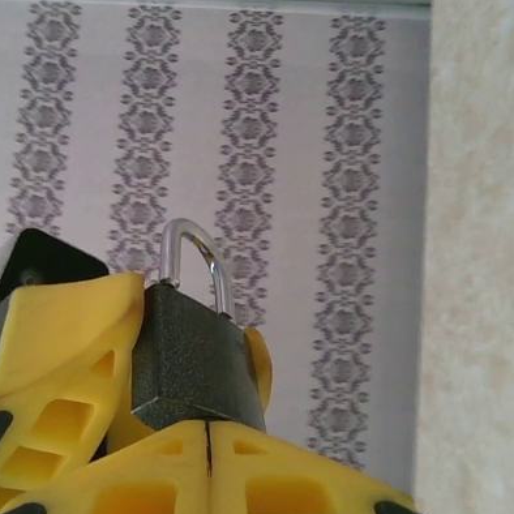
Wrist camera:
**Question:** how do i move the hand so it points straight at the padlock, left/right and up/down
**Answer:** 0.3 cm to the left, 0.7 cm up

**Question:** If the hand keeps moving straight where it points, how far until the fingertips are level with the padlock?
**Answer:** 1.3 cm

